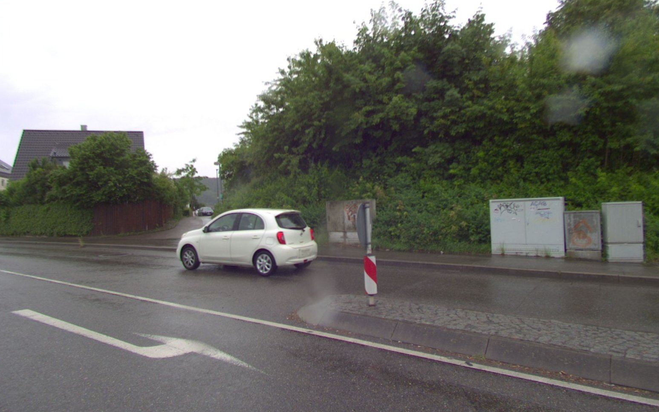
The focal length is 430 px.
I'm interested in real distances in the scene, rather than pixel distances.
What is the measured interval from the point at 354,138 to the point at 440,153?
467 cm

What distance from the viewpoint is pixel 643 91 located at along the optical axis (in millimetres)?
13248

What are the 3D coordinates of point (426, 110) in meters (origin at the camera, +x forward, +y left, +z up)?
(15.97, -3.56, 3.44)

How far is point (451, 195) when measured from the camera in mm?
14414

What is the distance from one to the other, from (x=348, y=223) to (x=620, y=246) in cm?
786

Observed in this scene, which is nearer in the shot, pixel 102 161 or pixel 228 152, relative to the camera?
pixel 102 161

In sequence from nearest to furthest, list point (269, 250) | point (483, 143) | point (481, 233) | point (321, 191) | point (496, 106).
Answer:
1. point (269, 250)
2. point (481, 233)
3. point (496, 106)
4. point (483, 143)
5. point (321, 191)

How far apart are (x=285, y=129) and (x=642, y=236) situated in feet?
46.7

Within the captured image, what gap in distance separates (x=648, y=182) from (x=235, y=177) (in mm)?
24444

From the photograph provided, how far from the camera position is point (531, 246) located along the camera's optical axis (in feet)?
39.0

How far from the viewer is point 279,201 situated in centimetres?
1928

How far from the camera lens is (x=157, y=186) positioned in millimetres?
23699

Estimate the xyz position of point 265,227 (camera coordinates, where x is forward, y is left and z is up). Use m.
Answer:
(9.60, 1.46, -0.47)

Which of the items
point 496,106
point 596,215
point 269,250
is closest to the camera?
point 269,250

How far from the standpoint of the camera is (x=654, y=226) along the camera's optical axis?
38.2 feet

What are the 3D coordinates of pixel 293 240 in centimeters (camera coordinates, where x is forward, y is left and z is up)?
(907, 77, -71)

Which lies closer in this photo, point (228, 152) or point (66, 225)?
point (66, 225)

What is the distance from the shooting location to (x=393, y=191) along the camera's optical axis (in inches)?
616

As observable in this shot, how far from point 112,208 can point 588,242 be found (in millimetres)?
21197

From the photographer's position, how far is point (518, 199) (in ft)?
39.6

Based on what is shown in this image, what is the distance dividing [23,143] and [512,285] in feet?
134

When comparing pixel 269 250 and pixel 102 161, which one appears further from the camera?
pixel 102 161

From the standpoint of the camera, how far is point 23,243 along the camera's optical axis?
20.9 metres
